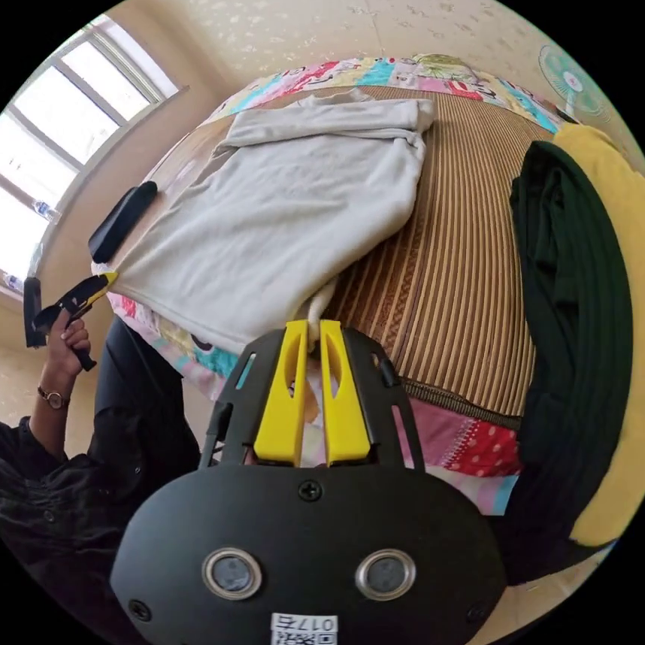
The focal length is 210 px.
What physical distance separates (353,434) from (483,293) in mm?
259

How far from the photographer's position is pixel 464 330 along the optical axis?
214mm

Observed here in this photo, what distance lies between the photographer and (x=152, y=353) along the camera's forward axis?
1.426 feet

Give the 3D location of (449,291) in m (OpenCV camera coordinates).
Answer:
(0.156, -0.038, 0.230)

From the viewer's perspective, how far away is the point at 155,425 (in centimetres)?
35.5

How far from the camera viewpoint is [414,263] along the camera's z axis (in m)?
0.252

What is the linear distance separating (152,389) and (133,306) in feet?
0.719

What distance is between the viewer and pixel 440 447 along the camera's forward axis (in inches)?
7.75

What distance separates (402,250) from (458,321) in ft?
0.377

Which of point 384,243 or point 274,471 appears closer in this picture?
point 274,471

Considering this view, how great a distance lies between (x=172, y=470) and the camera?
33.4 centimetres

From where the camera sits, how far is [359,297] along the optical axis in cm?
25.6

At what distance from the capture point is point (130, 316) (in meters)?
0.407

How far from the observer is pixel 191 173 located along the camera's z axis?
554 millimetres

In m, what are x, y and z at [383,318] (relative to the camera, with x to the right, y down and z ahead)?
(0.071, -0.005, 0.242)

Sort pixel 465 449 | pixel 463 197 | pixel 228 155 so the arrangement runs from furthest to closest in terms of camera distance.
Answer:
pixel 228 155 > pixel 463 197 > pixel 465 449

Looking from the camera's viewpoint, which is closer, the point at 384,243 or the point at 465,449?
the point at 465,449

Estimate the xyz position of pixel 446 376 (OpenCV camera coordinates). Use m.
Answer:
(0.137, 0.058, 0.205)

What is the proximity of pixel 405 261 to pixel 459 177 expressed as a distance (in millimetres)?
226

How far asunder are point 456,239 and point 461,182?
140 millimetres

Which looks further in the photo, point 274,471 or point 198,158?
point 198,158

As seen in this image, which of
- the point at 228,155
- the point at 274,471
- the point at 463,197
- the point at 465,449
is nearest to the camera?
the point at 274,471

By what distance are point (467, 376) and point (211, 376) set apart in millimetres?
375
